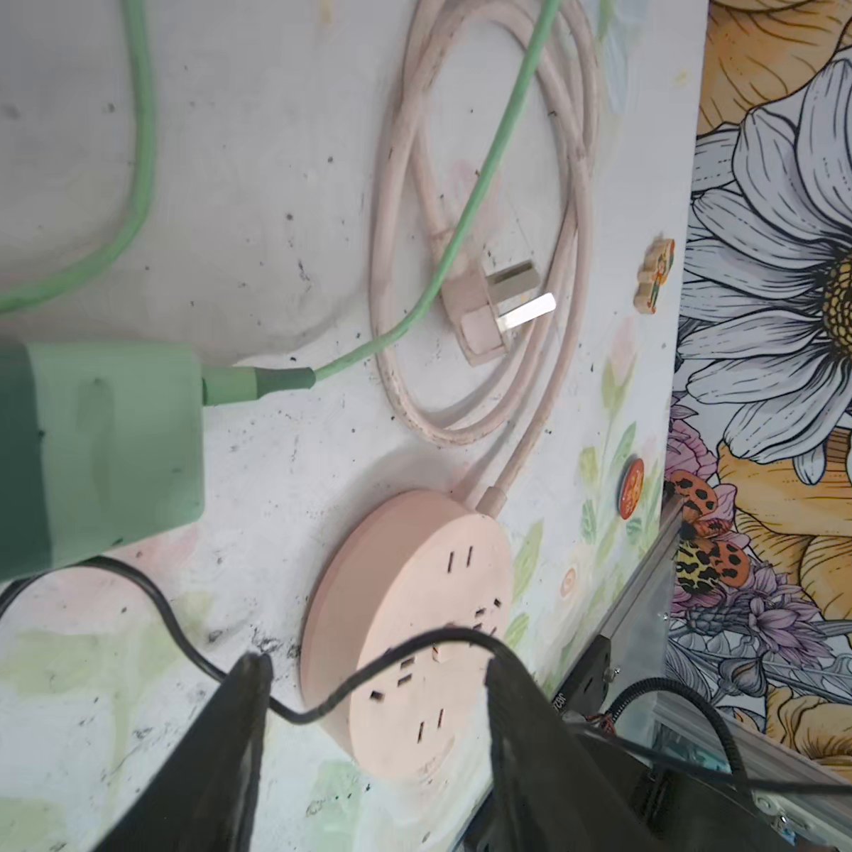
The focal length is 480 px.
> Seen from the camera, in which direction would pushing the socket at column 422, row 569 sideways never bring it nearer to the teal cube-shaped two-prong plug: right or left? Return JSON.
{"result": "right"}
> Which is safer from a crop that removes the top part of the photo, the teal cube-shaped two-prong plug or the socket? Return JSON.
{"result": "the socket"}
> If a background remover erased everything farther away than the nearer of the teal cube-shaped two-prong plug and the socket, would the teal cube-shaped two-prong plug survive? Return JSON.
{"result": "yes"}
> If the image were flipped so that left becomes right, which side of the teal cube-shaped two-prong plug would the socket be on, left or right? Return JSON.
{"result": "left"}
